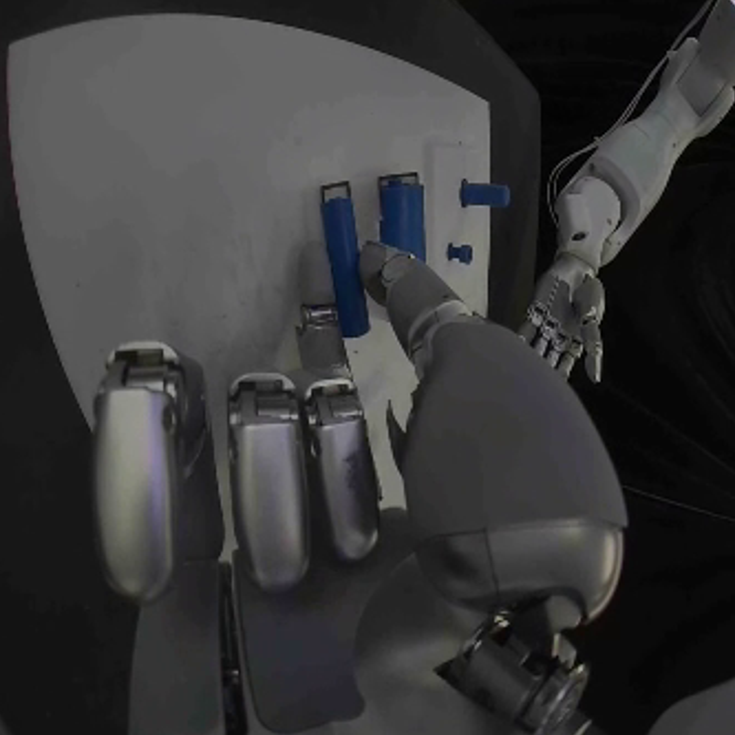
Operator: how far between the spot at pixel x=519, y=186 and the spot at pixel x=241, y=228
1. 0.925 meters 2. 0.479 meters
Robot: 2
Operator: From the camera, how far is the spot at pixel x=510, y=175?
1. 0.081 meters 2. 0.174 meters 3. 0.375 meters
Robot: 3
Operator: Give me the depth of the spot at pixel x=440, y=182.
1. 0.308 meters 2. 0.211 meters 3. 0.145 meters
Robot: 2
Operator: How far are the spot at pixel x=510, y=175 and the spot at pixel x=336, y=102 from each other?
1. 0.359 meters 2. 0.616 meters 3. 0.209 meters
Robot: 1
